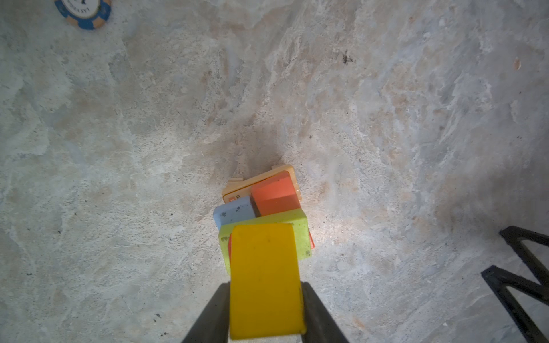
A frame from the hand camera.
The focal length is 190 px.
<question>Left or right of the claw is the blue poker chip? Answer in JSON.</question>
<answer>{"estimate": "left"}</answer>
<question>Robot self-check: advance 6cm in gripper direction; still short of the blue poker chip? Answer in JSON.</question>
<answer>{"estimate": true}</answer>
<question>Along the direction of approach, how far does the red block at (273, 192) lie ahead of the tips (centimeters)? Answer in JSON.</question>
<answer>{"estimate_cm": 5.9}</answer>
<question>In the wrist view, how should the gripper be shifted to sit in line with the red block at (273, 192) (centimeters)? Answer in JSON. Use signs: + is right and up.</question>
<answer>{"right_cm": 0.7, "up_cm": 2.0}</answer>
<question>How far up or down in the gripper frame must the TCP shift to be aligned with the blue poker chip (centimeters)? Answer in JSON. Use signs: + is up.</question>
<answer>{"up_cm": 13.1}</answer>
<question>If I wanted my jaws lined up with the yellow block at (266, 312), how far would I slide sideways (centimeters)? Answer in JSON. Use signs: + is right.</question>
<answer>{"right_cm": 0.1}</answer>
